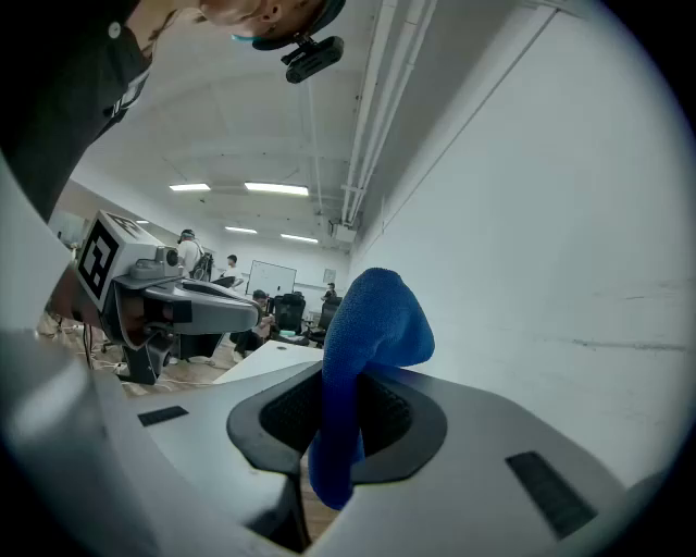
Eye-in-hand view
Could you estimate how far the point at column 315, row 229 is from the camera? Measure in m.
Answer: 4.84
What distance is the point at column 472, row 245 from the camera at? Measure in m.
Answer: 0.61
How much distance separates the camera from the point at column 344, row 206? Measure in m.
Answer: 2.71
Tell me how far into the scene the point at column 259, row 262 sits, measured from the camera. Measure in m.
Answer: 3.80
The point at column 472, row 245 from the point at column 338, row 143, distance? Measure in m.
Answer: 2.56
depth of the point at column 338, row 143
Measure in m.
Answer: 2.14
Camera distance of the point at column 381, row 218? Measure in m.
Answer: 2.24
